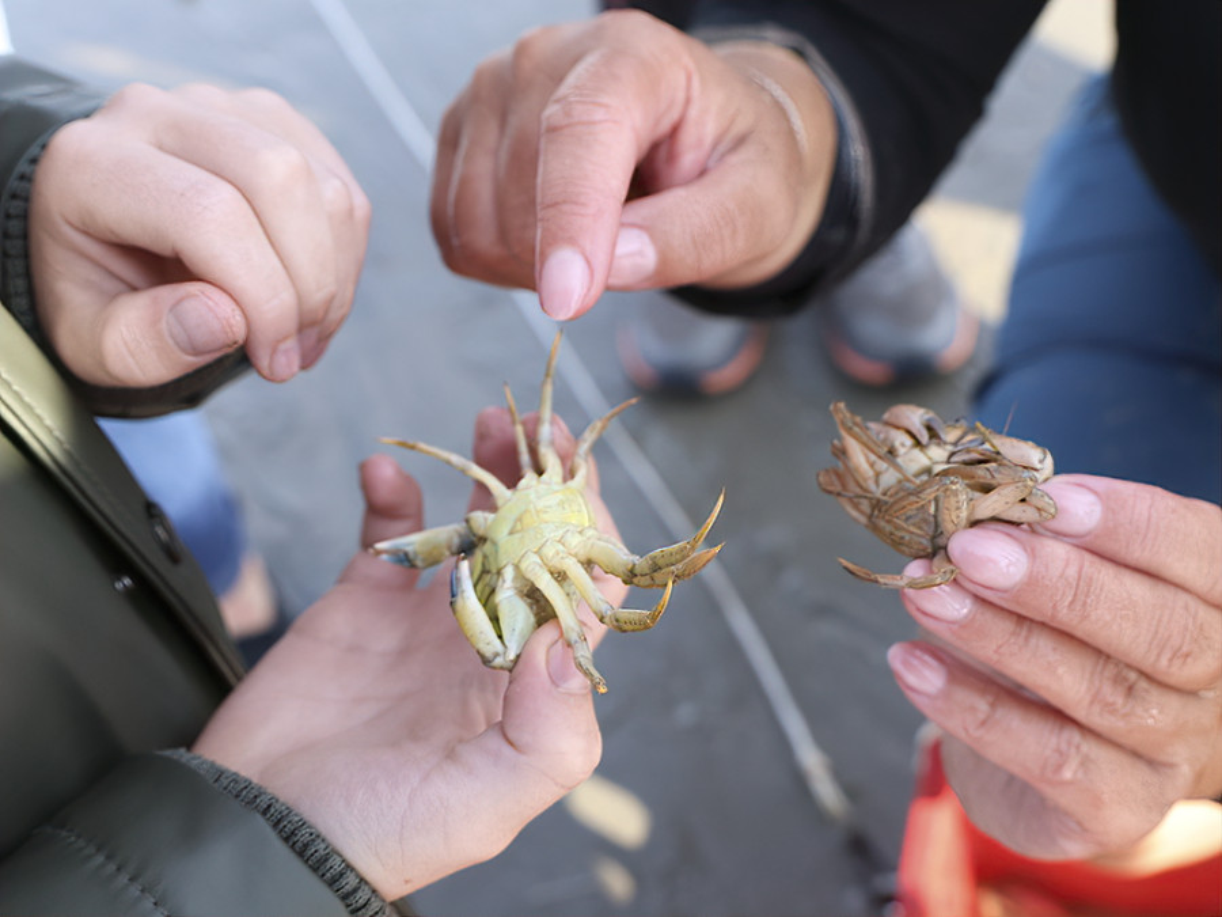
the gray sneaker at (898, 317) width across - 8.4 centimeters.
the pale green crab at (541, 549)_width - 10.2 centimeters.
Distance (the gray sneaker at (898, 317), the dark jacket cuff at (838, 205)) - 26.7 centimeters.
